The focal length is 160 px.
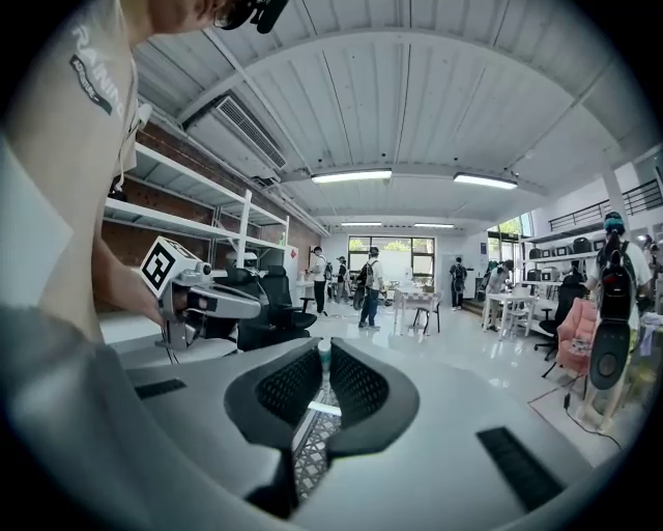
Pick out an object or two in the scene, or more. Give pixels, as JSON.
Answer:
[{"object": "straw", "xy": [323, 357]}]

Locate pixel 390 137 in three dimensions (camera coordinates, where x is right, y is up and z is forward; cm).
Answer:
(80.2, 170.9, 171.2)

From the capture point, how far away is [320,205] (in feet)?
14.118

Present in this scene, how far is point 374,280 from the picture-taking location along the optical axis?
113.40 inches

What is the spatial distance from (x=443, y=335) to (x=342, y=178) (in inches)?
130.41

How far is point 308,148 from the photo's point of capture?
6.814 ft

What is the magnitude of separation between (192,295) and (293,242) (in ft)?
13.945

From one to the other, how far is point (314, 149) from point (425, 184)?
2210 mm

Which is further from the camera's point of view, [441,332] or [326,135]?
[441,332]

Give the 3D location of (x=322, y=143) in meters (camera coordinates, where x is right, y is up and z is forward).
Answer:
(-0.118, 1.749, 1.959)

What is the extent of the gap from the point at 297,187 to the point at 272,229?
111.0cm

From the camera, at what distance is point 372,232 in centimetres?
478.1

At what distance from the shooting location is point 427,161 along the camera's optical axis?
202.1cm

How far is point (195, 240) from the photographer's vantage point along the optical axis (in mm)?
1614

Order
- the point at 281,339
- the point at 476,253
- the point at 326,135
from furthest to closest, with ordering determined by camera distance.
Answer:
the point at 476,253 → the point at 326,135 → the point at 281,339

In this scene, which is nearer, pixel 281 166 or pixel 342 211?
pixel 281 166

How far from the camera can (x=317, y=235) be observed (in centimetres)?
546.1

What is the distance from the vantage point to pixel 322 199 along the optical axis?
3.864 m
